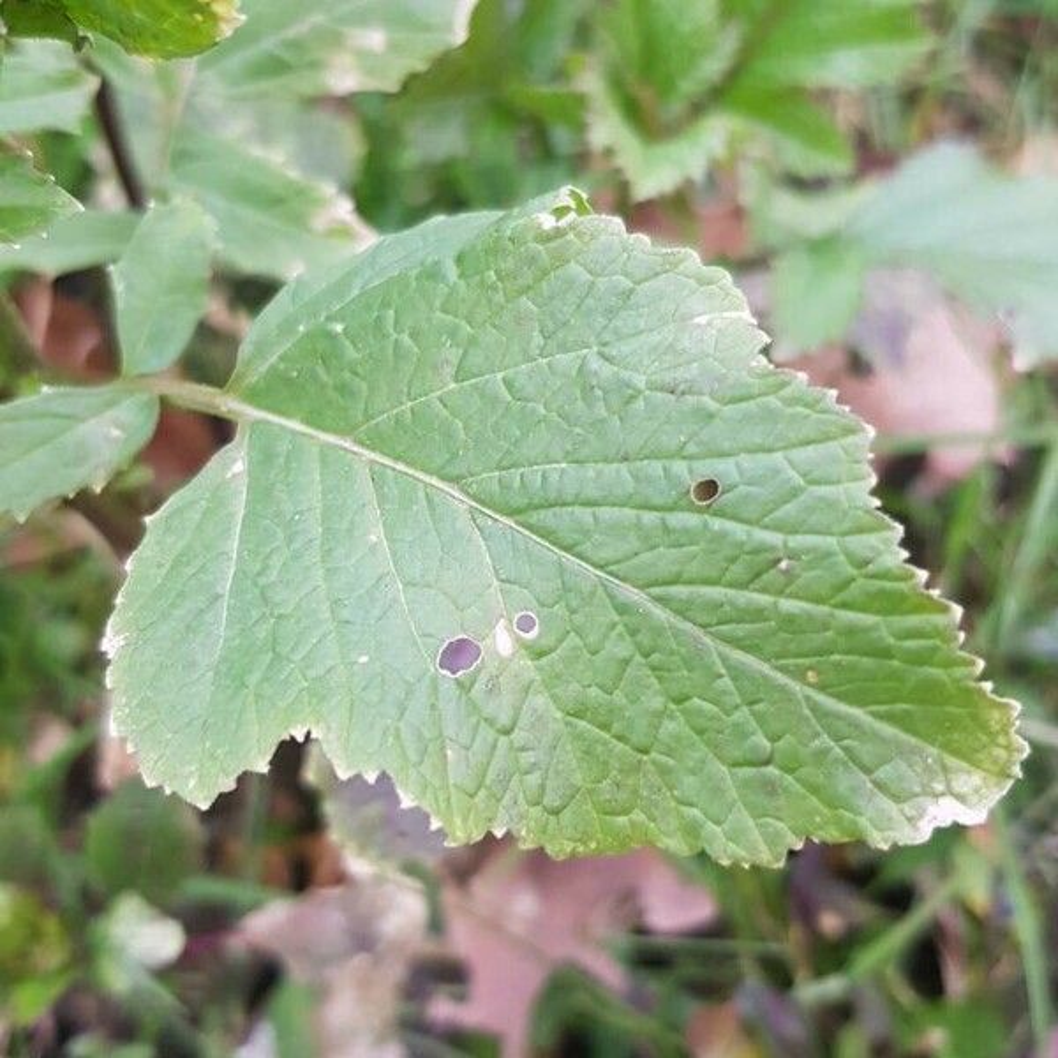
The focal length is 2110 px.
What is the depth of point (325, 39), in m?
0.253
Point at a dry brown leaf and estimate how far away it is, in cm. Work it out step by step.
Position in the image: (919, 371)
Opposite edges: (868, 283), (979, 461)
Apparent span = sqrt((979 - 868)^2 + (461 - 283)^2) = 210 px
Actual span ≈ 3.4 cm
Distance from the camera = focal length * actual span / apparent span = 2110 * 3.4 / 210 = 34.2 cm
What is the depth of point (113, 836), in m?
0.279
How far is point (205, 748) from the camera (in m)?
0.206
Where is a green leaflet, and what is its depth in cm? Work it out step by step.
Position in the image: (556, 561)
Opposite edges: (210, 469), (1007, 709)
Apparent span = sqrt((1007 - 210)^2 + (709 - 469)^2) = 832 px
Actual span ≈ 8.0 cm
Distance from the camera = focal length * actual span / apparent span = 2110 * 8.0 / 832 = 20.3 cm
